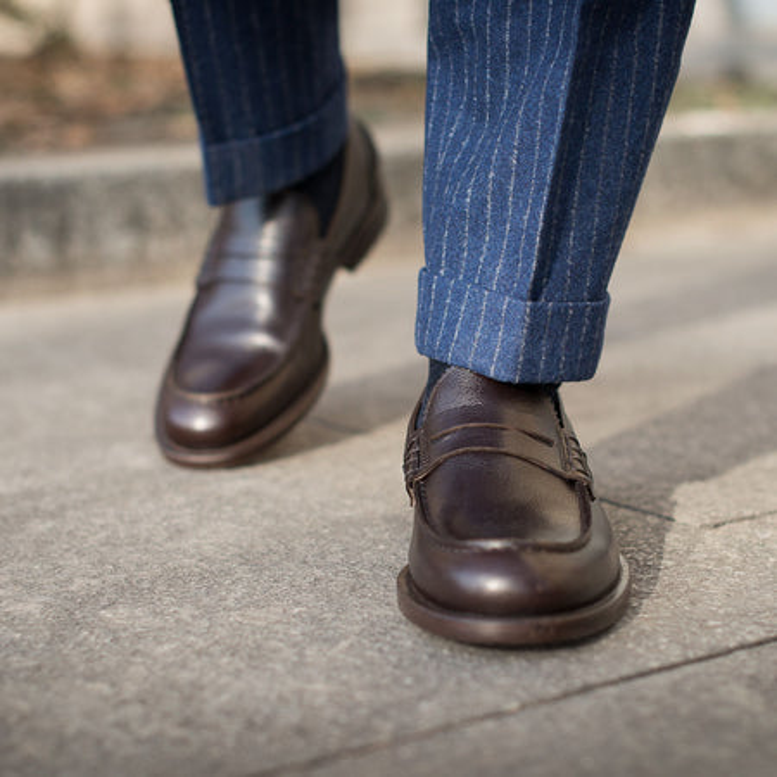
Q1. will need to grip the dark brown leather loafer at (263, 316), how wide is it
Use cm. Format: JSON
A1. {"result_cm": 9.2}

